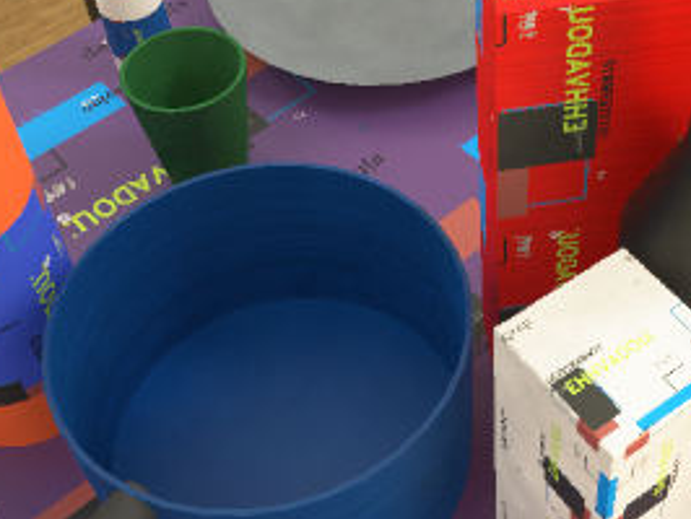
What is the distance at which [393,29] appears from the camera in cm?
87.7

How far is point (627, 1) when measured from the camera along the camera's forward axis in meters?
0.471

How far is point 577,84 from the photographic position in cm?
50.4

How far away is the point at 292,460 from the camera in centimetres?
67.1

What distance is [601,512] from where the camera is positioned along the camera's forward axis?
0.479 m

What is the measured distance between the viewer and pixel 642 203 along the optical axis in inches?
19.55

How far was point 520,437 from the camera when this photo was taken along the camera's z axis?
517 mm

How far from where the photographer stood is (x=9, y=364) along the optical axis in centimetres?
64.4
